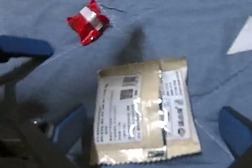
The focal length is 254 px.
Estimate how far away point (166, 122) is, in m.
0.152
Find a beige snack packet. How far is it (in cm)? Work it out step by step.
Pixel: (145, 114)
Endpoints: (93, 121), (190, 104)
Apparent size = √((190 − 93)² + (121 − 104)²) = 98 px
Physical size ≈ 6.5 cm
Depth = focal length × physical size / apparent size = 254 × 6.5 / 98 = 16.8 cm
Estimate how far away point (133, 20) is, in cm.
22.7
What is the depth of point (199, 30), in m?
0.207
